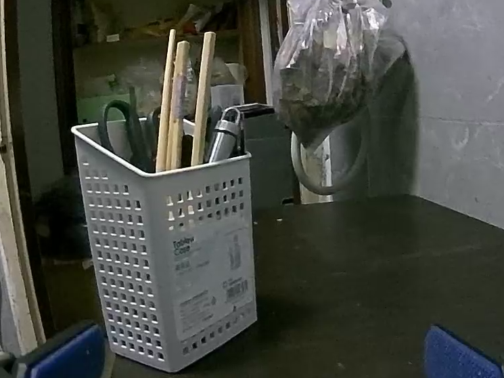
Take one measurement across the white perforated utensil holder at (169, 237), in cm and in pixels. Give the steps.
Physical span: about 12.4 cm
Edges: (93, 254), (252, 228)
Span in pixels = sqrt((252 - 93)^2 + (254 - 228)^2) = 161 px
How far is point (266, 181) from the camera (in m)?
1.516
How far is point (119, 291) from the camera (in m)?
0.346
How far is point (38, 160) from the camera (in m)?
2.092
